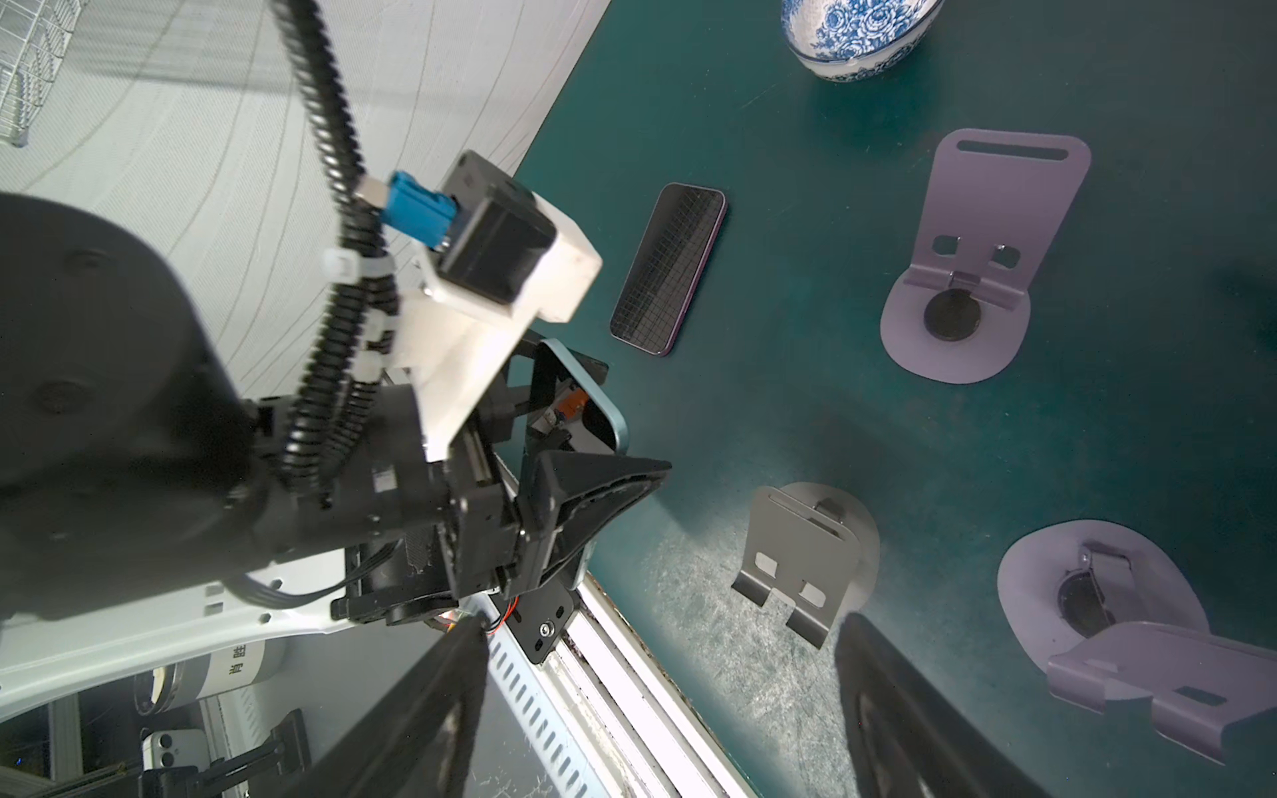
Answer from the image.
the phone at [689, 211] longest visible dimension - 14.9 centimeters.
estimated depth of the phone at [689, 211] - 41.2 centimeters.
